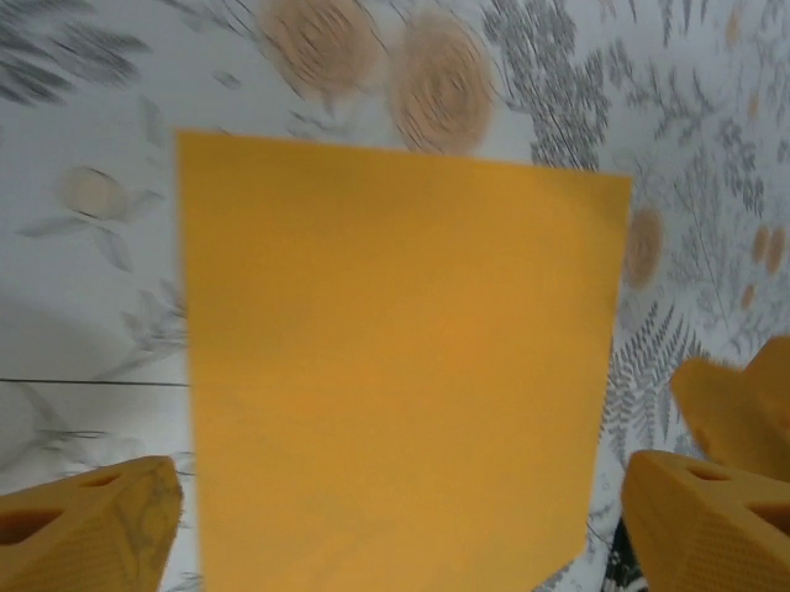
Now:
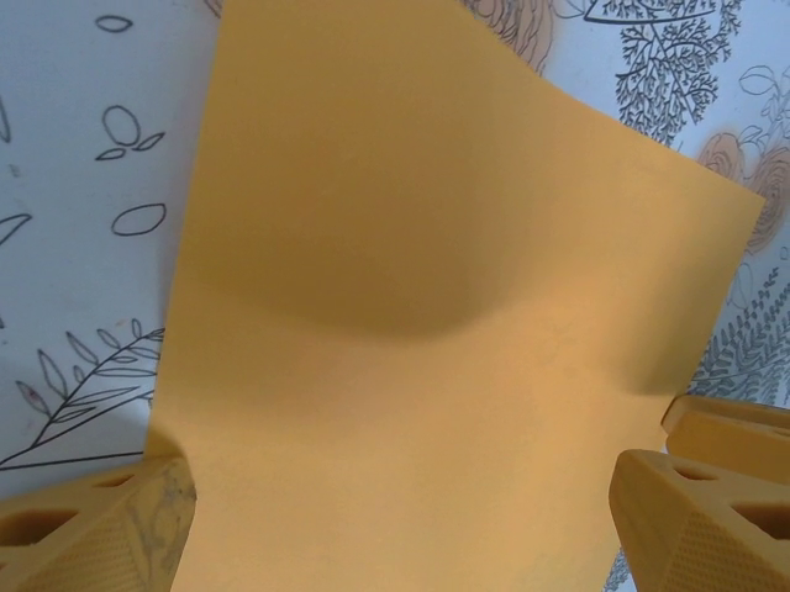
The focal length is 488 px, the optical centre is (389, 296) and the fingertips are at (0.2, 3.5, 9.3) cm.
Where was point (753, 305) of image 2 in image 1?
[642, 330]
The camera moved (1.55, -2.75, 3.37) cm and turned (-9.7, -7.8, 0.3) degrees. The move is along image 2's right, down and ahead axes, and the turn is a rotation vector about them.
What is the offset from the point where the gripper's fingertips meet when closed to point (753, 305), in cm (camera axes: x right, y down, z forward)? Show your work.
Same point in image 1: (642, 330)
Lens distortion: small
With the camera's turn undone = (642, 330) rotated by (9.7, 7.8, -0.3) degrees = (734, 245)
Disparity in y = 245 - 305 = -60 px
Pixels from centre = 245 - 296 = -51 px
Depth = (focal length * move down - pixels from centre * move ahead) / disparity = (488 * (-2.75) - (-51) * 3.37) / (-60) = (-1342 - (-171.87)) / (-60) = -1170.13 / (-60) = 19.5 cm
Right of the camera ≈ 14.7 cm
Down from the camera ≈ 0.4 cm
Offset = (right, down, depth) - fingertips = (14.7, 0.4, 19.5) - (0.2, 3.5, 9.3) = (14.5, -3.1, 10.2) cm
Between the fingers? no
